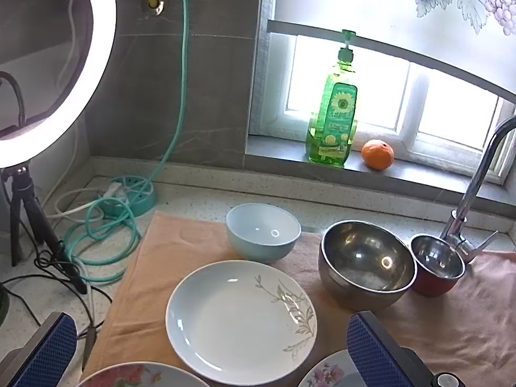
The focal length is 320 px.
Operator: Which direction, right or left, gets the pale blue bowl at (262, 232) over to the steel bowl at (366, 265)?
[A] left [B] right
Robot: B
Operator: Is a finger opening of 6cm too small for the pale blue bowl at (262, 232)?
[A] No [B] Yes
Robot: B
